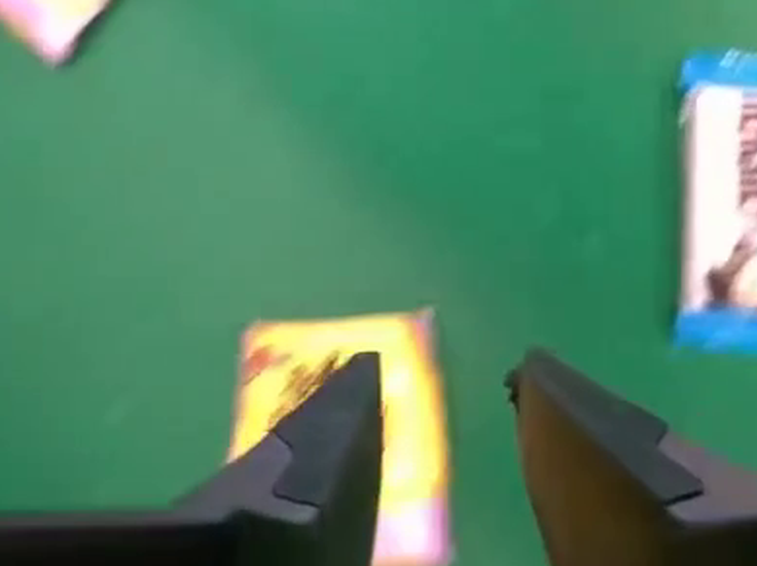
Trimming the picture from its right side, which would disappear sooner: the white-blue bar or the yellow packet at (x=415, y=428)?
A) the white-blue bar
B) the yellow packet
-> A
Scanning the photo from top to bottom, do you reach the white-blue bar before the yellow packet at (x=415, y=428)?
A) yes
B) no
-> A
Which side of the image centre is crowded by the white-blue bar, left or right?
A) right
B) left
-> A
